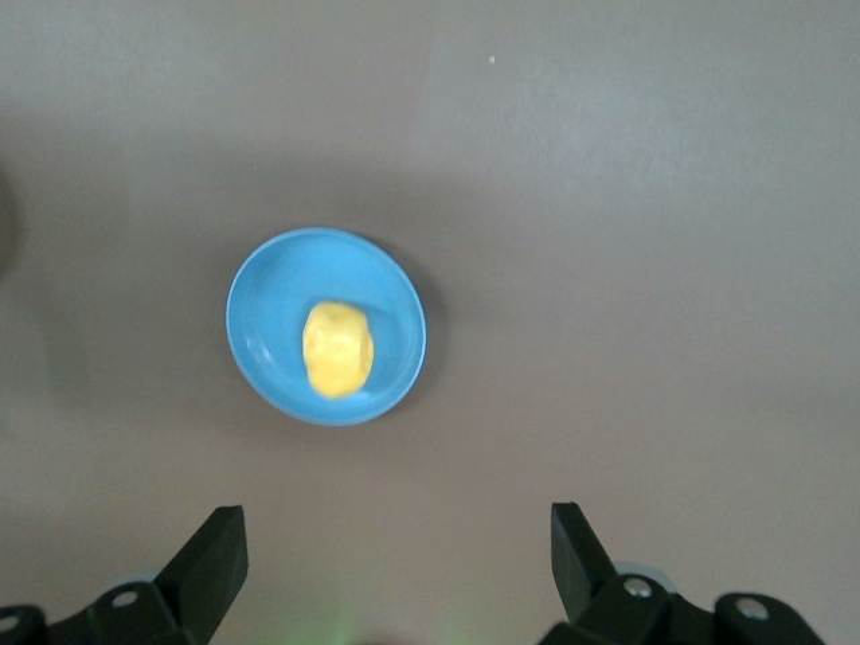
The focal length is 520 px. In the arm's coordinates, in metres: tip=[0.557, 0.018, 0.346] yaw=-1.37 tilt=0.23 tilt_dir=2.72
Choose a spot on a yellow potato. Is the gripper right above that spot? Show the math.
Yellow potato: at (336, 350)
Going straight down, the gripper lands at: (467, 277)
Error right in the image ~ -0.115 m
Error up in the image ~ -0.056 m
Image right, in the arm's axes = (cos(yaw), sin(yaw)) = (cos(-1.37), sin(-1.37)) = (0.199, -0.980)
Image up, in the arm's axes = (-sin(yaw), cos(yaw)) = (0.980, 0.199)
Move = error right * image right + error up * image up = -0.115 * (0.199, -0.980) + (-0.056) * (0.980, 0.199) = (-0.078, 0.102) m
Target = tip + move = (0.557, 0.018) + (-0.078, 0.102) = (0.479, 0.120) m
Distance to move = sqrt((-0.078)**2 + 0.102**2) = 0.128 m
Lined up (within 0.02 m)? 0.128 >= 0.02, so no
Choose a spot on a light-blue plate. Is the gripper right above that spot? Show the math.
Light-blue plate: at (268, 289)
Going straight down, the gripper lands at: (467, 277)
Error right in the image ~ -0.196 m
Error up in the image ~ -0.013 m
Image right, in the arm's axes = (cos(yaw), sin(yaw)) = (cos(-1.37), sin(-1.37)) = (0.199, -0.980)
Image up, in the arm's axes = (-sin(yaw), cos(yaw)) = (0.980, 0.199)
Move = error right * image right + error up * image up = -0.196 * (0.199, -0.980) + (-0.013) * (0.980, 0.199) = (-0.052, 0.189) m
Target = tip + move = (0.557, 0.018) + (-0.052, 0.189) = (0.505, 0.207) m
Distance to move = sqrt((-0.052)**2 + 0.189**2) = 0.196 m
Lined up (within 0.02 m)? 0.196 >= 0.02, so no
